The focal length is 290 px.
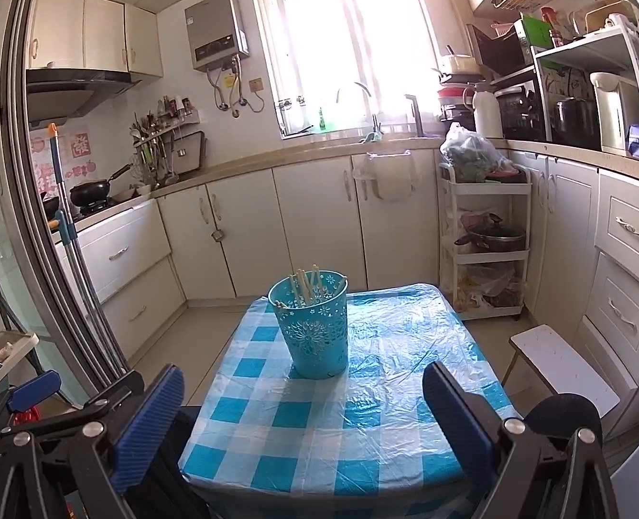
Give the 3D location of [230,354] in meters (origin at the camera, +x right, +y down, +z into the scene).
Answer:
(-0.189, 0.201, 0.584)

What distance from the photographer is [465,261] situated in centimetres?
107.0

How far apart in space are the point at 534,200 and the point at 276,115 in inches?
60.17

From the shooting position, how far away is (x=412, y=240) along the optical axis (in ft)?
4.38

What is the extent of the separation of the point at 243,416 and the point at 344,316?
0.24 m

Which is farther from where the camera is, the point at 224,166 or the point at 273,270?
the point at 224,166

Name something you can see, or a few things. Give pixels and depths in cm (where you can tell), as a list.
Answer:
- white trolley [485,252]: 104.3 cm
- water heater [216,36]
- bright window [342,45]
- low white stool [562,370]

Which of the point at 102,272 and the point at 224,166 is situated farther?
the point at 224,166

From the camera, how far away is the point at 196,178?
1.39m

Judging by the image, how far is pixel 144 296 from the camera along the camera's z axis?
1.34 m

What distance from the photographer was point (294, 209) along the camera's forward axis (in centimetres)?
138.1

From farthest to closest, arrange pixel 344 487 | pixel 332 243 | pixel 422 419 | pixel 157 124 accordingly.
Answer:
1. pixel 157 124
2. pixel 332 243
3. pixel 422 419
4. pixel 344 487

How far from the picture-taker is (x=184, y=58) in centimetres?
157.8

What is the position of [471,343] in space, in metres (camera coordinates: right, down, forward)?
(0.288, 0.151, 0.485)

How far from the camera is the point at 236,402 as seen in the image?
0.45 metres

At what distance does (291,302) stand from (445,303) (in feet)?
1.18

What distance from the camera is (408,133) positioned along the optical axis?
5.263 feet

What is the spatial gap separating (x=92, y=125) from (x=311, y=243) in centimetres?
177.9
